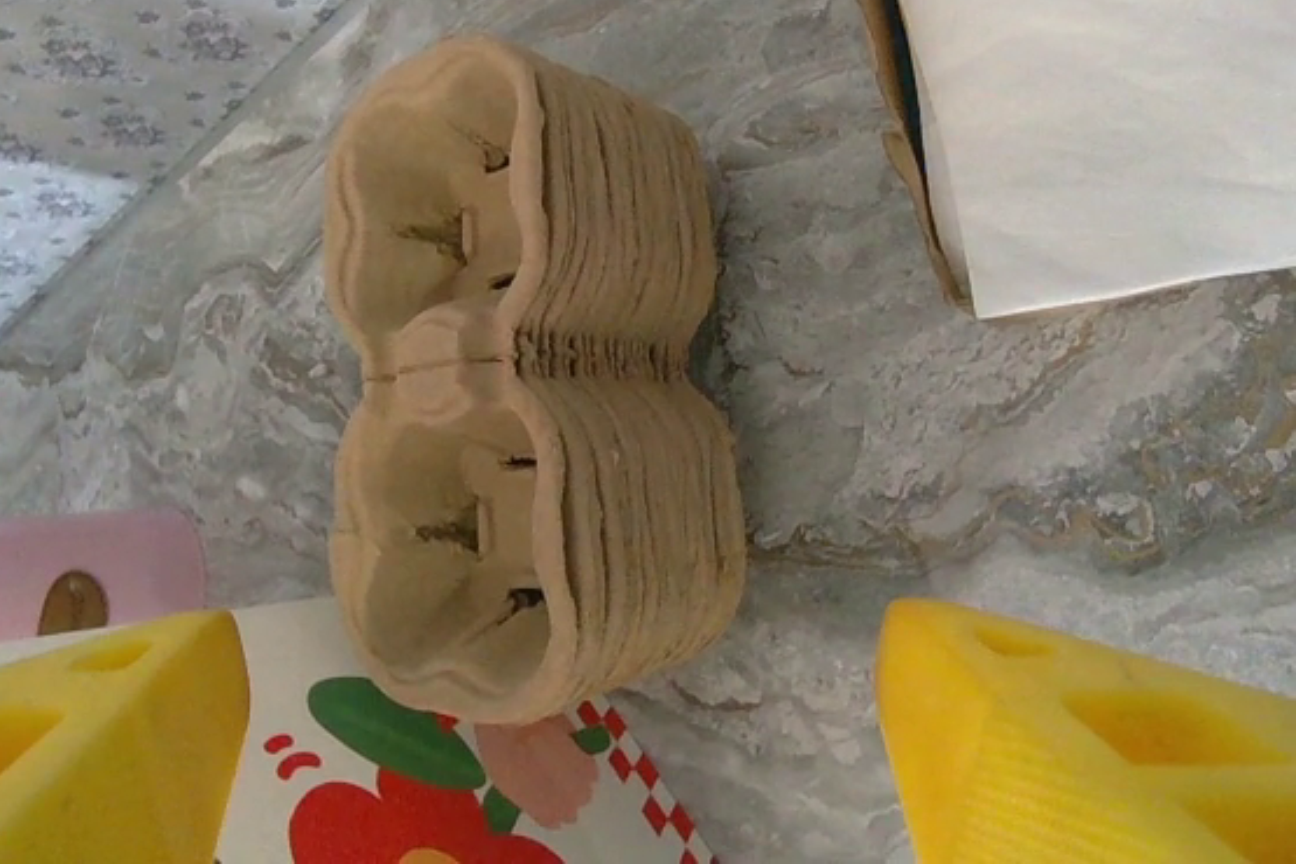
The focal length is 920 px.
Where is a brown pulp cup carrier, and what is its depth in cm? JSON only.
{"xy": [540, 535], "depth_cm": 25.8}
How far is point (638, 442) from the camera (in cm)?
28.7
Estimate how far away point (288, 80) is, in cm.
63.0
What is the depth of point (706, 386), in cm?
38.2
